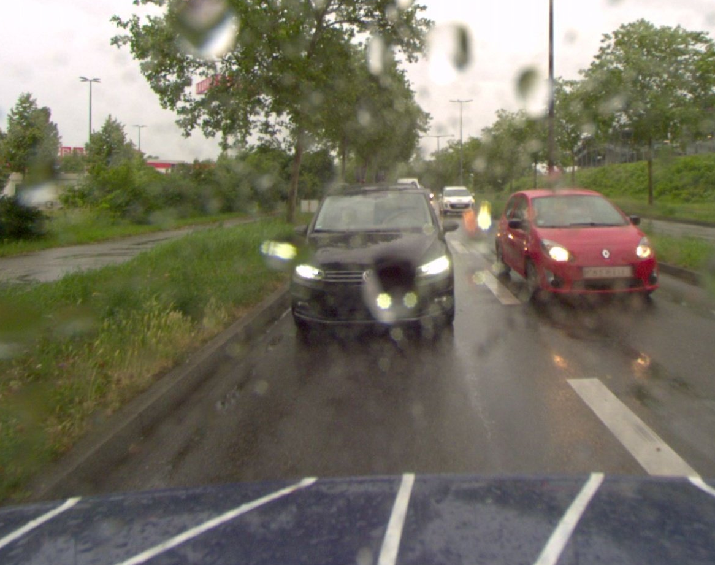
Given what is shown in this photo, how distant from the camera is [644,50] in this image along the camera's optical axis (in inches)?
1136

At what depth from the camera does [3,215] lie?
15986mm

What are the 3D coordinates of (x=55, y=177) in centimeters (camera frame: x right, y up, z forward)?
(-1589, 572, 3094)

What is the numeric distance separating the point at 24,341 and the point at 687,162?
218ft

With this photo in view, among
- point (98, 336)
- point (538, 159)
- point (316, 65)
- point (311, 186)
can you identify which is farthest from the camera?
point (538, 159)

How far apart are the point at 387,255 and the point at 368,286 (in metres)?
0.45

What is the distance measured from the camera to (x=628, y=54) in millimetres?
28883

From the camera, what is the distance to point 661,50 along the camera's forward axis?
95.9ft

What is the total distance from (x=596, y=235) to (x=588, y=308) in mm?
990

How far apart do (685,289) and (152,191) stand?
2084cm

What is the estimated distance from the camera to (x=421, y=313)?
18.3 feet

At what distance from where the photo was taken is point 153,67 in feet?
45.4

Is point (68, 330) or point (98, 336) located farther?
point (68, 330)

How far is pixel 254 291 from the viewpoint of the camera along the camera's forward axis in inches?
333

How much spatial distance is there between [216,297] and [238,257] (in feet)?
13.7

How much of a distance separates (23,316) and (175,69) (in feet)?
39.2

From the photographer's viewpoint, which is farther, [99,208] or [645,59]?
[645,59]

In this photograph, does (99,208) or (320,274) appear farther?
(99,208)

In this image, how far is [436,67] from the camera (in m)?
17.6

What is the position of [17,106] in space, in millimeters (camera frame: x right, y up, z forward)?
(-16683, 8826, 28413)

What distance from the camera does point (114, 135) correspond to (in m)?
35.1

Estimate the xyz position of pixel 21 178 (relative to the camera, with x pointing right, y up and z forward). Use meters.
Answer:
(-17.59, 5.68, 30.88)

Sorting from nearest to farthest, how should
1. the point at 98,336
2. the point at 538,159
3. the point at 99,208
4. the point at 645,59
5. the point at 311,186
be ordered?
the point at 98,336
the point at 99,208
the point at 645,59
the point at 311,186
the point at 538,159
